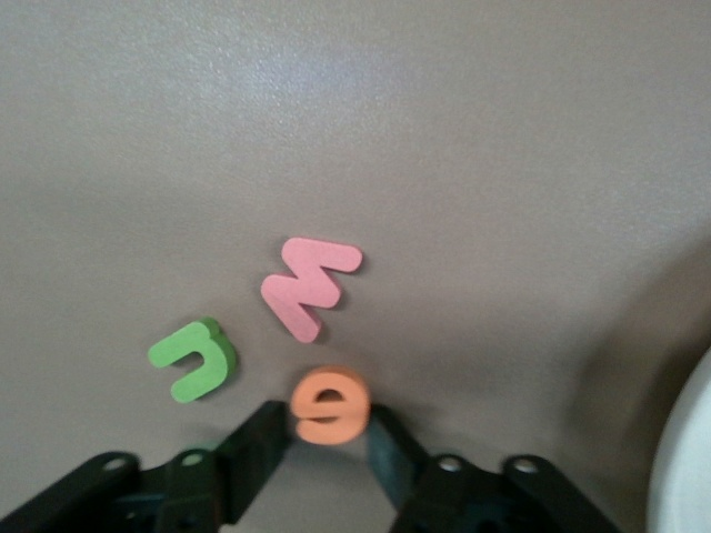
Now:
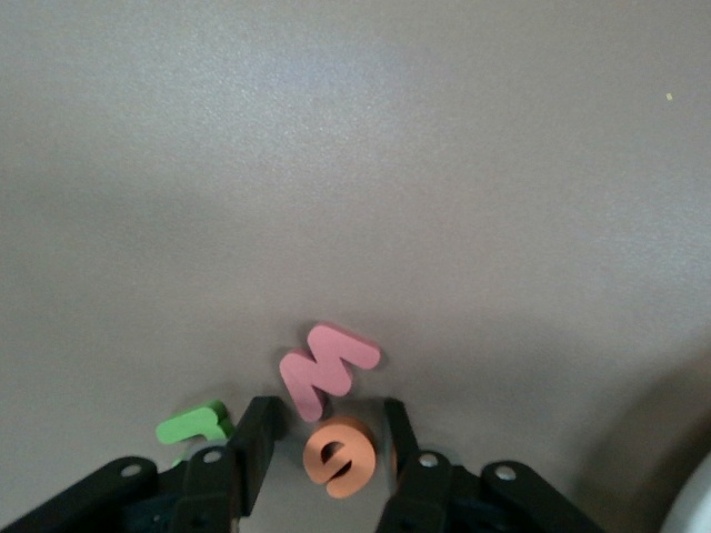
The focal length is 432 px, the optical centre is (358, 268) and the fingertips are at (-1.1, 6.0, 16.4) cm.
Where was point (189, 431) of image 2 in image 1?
[182, 350]
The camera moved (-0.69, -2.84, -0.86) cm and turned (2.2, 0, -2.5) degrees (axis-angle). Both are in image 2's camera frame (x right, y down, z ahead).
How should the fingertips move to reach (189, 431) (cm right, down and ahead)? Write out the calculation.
Same point in image 1: (182, 350)
Lens distortion: small
With the camera's turn undone = (182, 350) rotated by (-2.2, 0, 2.5) degrees = (177, 359)
Disparity in y = 359 - 431 = -72 px
Pixels from centre = 359 - 268 = 91 px
Depth = (focal length * move down - pixels from centre * move ahead) / disparity = (432 * (-2.84) - 91 * (-0.86)) / (-72) = (-1226.88 - (-78.26)) / (-72) = -1148.62 / (-72) = 16.0 cm
Right of the camera = (x - centre x) * depth / focal length = (189 - 358) * 16.0 / 432 = -6.3 cm
Down from the camera = (y - centre y) * depth / focal length = (431 - 268) * 16.0 / 432 = 6.0 cm
Offset = (right, down, depth) - fingertips = (-6.3, 6.0, 16.0) - (-1.1, 6.0, 16.4) = (-5.2, 0.0, -0.4) cm
Would the fingertips close on that exact spot? no
